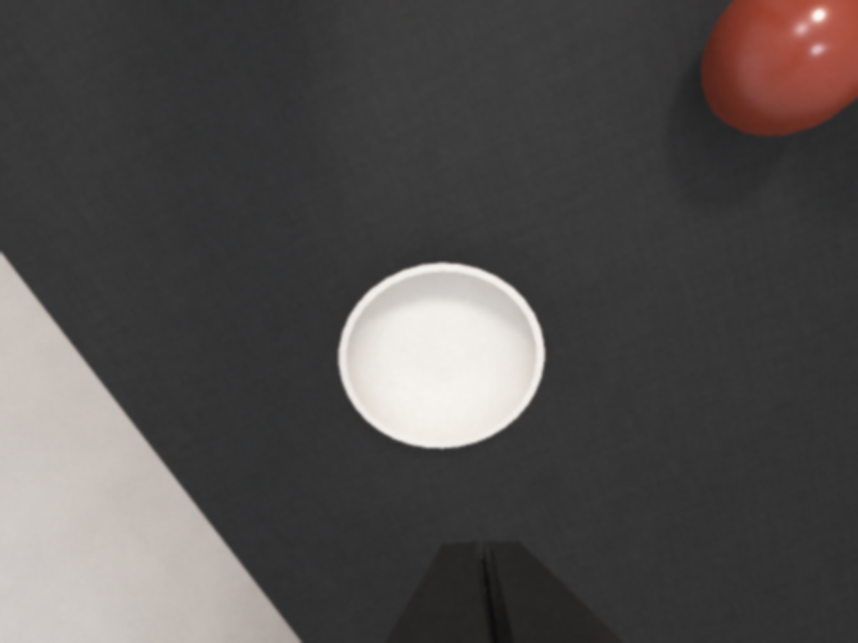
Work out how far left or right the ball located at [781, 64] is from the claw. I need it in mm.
right 111 millimetres
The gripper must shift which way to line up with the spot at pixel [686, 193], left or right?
right
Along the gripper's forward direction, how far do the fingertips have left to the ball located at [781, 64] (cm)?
11.6 centimetres
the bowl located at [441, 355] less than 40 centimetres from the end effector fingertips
yes
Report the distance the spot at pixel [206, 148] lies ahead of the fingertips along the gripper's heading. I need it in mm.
167 millimetres
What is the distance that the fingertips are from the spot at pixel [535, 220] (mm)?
175 millimetres
